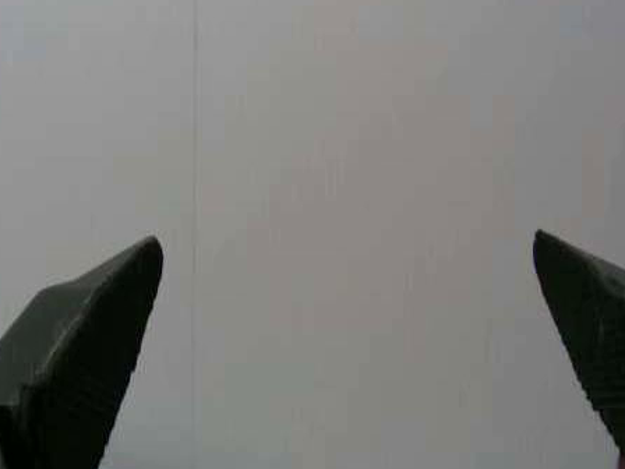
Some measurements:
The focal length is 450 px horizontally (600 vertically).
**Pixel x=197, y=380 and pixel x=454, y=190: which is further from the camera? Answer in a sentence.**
The farther one is pixel x=197, y=380.

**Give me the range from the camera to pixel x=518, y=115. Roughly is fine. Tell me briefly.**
Around 50cm.

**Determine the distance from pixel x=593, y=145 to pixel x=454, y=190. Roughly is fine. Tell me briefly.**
Close to 14cm.

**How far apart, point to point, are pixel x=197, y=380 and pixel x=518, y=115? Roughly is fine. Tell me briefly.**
approx 52cm

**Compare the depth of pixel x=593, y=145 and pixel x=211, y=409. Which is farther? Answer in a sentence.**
Pixel x=211, y=409 lies farther out.

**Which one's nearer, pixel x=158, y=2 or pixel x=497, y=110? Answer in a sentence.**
It looks like pixel x=497, y=110 is nearer.

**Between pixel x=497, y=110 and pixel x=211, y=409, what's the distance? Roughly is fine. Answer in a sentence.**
It's about 51cm.

